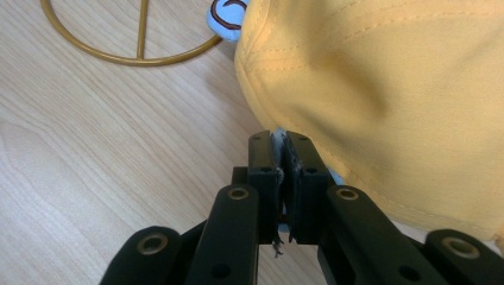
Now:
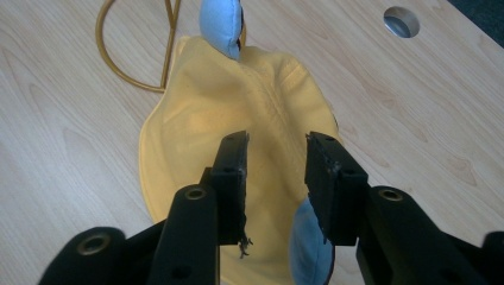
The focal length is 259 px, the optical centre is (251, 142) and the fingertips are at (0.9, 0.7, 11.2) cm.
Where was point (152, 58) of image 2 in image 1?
[122, 24]
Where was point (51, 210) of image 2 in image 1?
out of view
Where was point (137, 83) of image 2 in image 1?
[104, 55]
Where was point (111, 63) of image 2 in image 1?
[65, 32]
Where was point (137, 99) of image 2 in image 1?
[105, 75]
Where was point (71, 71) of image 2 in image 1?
[7, 44]
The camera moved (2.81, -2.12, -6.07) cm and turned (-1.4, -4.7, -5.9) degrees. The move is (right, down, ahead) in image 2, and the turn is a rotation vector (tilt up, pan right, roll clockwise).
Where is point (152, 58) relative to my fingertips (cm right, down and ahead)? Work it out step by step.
Match in image 1: (122, 24)
Lens distortion: small
Corrected for the turn = (122, 24) rotated by (1.4, 4.7, 5.9) degrees = (159, 9)
Parallax in y = 9 - 58 = -49 px
Pixels from centre = 9 - 142 = -133 px
Depth = (focal length · move down - pixels from centre · move ahead) / parallax = (259 · (-2.12) - (-133) · (-6.07)) / (-49) = (-549.08 - 807.31) / (-49) = -1356.39 / (-49) = 27.7 cm
Right of the camera = (x - centre x) · depth / focal length = (152 - 251) · 27.7 / 259 = -10.6 cm
Down from the camera = (y - centre y) · depth / focal length = (58 - 142) · 27.7 / 259 = -9.0 cm
Offset = (right, down, depth) - fingertips = (-10.6, -9.0, 27.7) - (0.9, 0.7, 11.2) = (-11.5, -9.7, 16.5) cm
Would the fingertips close on that exact spot? no
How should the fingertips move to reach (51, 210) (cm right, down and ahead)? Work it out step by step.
Match in image 1: out of view, so can't triangulate
Depth ≈ 22.0 cm
Right of the camera ≈ -17.2 cm
Down from the camera ≈ 5.9 cm
Offset = (right, down, depth) - fingertips = (-17.2, 5.9, 22.0) - (0.9, 0.7, 11.2) = (-18.1, 5.2, 10.8) cm
Would the fingertips close on that exact spot? no
